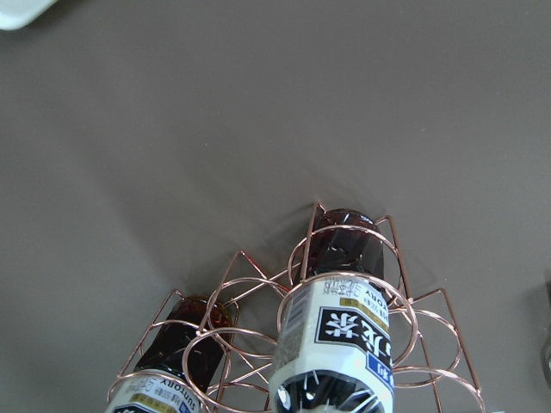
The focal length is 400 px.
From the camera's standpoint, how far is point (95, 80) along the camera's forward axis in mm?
310

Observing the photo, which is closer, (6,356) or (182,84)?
(182,84)

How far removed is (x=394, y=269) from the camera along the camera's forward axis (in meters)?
0.351

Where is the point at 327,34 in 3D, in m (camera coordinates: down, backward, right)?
(-0.116, -0.271, 0.035)

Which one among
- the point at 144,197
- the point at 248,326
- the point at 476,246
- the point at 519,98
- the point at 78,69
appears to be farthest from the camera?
the point at 248,326

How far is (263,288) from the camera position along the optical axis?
38.3 centimetres

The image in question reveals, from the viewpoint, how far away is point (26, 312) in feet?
1.476

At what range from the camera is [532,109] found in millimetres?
274

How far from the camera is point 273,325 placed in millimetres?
402

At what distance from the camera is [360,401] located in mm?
172

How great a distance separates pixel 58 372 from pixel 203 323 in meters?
0.332

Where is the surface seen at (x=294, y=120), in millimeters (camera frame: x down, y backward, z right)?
(-65, -302, 13)

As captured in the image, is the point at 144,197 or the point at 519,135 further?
the point at 144,197

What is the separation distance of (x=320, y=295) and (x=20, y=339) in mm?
435

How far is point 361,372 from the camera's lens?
0.174 meters

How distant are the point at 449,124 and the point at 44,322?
1.524 feet

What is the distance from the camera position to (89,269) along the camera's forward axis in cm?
40.4

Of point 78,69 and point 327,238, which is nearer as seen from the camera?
point 327,238

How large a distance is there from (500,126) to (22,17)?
354mm

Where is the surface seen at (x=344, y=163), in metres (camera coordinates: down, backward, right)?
(-0.033, -0.312, 0.054)

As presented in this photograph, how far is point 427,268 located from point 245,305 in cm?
17.4

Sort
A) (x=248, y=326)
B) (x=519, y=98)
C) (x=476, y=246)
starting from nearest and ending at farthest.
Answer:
(x=519, y=98), (x=476, y=246), (x=248, y=326)

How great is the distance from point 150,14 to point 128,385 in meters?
0.273
